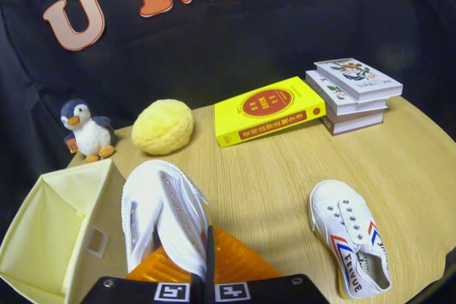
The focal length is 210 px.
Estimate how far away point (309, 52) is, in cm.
58.7
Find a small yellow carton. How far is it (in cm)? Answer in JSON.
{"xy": [282, 104], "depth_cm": 46.7}
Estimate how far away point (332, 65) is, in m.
0.521
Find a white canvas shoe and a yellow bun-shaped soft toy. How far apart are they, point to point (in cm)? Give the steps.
White canvas shoe: pixel (342, 220), depth ~ 21.2 cm
Yellow bun-shaped soft toy: pixel (161, 128), depth ~ 48.3 cm
Offset across the image ~ 31.5 cm
Depth offset = 48.3 - 21.2 = 27.1 cm
Straight-line distance = sqrt(offset across the image**2 + depth offset**2) = sqrt(31.5**2 + 27.1**2) = 41.6 cm
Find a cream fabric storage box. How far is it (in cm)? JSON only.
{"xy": [62, 250], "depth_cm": 29.3}
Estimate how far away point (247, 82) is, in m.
0.699
